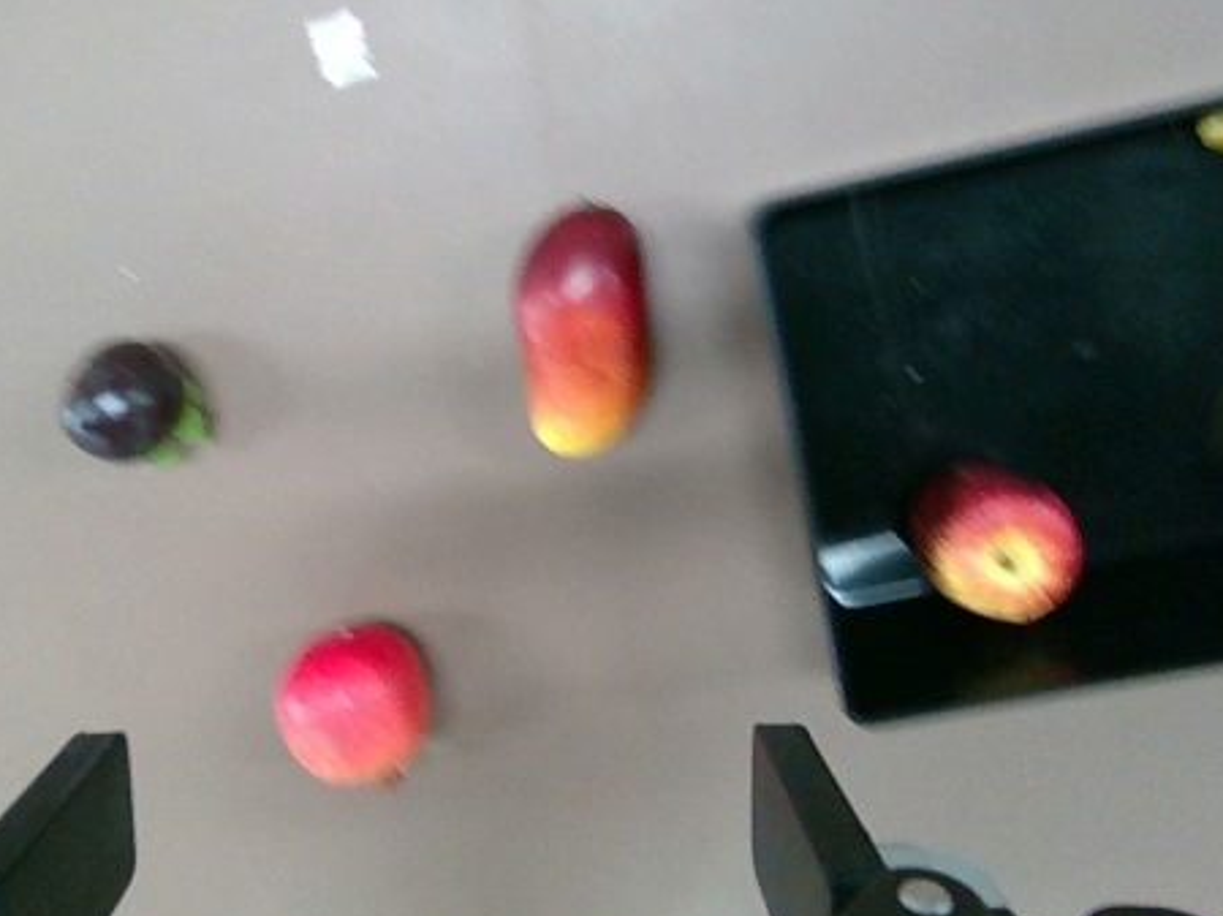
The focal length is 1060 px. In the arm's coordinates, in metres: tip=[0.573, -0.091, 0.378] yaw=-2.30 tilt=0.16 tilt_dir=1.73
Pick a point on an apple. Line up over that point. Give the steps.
Apple: at (998, 539)
Where the gripper would land: (561, 341)
Offset right in the image ≈ 0.197 m
Offset up in the image ≈ -0.090 m
Image right, in the arm's axes = (cos(yaw), sin(yaw)) = (cos(-2.30), sin(-2.30)) = (-0.666, -0.746)
Image up, in the arm's axes = (-sin(yaw), cos(yaw)) = (0.746, -0.666)
Move = offset right × image right + offset up × image up = 0.197 × (-0.666, -0.746) + (-0.090) × (0.746, -0.666) = (-0.198, -0.087) m
Goal = tip + move = (0.573, -0.091) + (-0.198, -0.087) = (0.375, -0.178) m
Distance to move = √((-0.198)² + (-0.087)²) = 0.216 m
Lined up before moving (within 0.02 m)? 0.216 ≥ 0.02, so no
